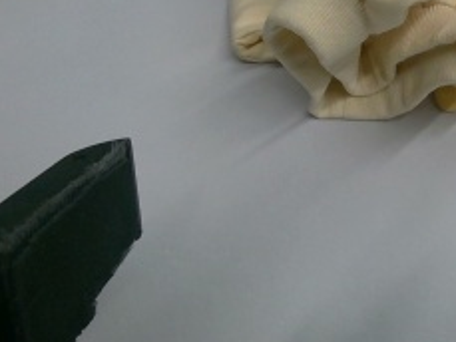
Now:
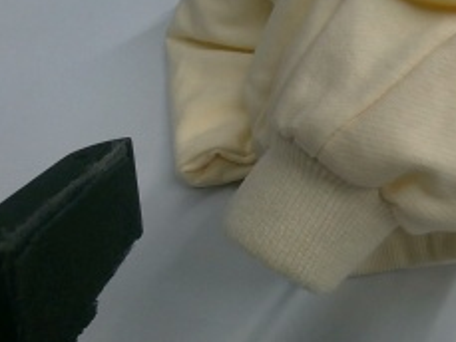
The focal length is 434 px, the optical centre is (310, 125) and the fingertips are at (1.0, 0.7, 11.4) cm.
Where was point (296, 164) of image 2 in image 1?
out of view
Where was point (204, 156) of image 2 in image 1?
[252, 35]
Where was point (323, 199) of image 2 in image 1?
out of view
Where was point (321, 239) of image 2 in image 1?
[322, 16]
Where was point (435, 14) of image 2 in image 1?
out of view
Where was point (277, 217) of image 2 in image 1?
[299, 2]
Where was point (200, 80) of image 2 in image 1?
out of view
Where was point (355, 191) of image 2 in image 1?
out of view
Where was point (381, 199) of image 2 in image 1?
[358, 0]
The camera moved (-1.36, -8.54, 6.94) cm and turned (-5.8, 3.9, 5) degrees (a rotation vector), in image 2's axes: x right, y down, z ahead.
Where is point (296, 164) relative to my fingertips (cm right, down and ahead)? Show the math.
Same point in image 1: out of view, so can't triangulate
Estimated depth ≈ 9.7 cm
Right of the camera = (x - centre x) × depth / focal length = (296 - 310) × 9.7 / 434 = -0.3 cm
Down from the camera = (y - centre y) × depth / focal length = (164 - 125) × 9.7 / 434 = 0.9 cm
From the fingertips = (right, down, depth) - fingertips = (-0.3, 0.9, 9.7) - (1.0, 0.7, 11.4) = (-1.3, 0.2, -1.7) cm
Is that point where the fingertips would close? yes
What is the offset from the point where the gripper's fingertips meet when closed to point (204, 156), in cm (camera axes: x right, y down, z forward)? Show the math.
Same point in image 1: (252, 35)
Lens distortion: small
Corrected for the turn = (252, 35) rotated by (5.8, -3.9, -5) degrees = (210, -6)
Parallax in y = -6 - 156 = -162 px
Pixels from centre = -6 - 125 = -131 px
Depth = (focal length × move down - pixels from centre × move ahead) / parallax = (434 × (-8.54) - (-131) × 6.94) / (-162) = (-3706.36 - (-909.14)) / (-162) = -2797.22 / (-162) = 17.3 cm
Right of the camera = (x - centre x) × depth / focal length = (204 - 310) × 17.3 / 434 = -4.2 cm
Down from the camera = (y - centre y) × depth / focal length = (156 - 125) × 17.3 / 434 = 1.2 cm
From the fingertips = (right, down, depth) - fingertips = (-4.2, 1.2, 17.3) - (1.0, 0.7, 11.4) = (-5.2, 0.5, 5.9) cm
Is that point where the fingertips would close? no
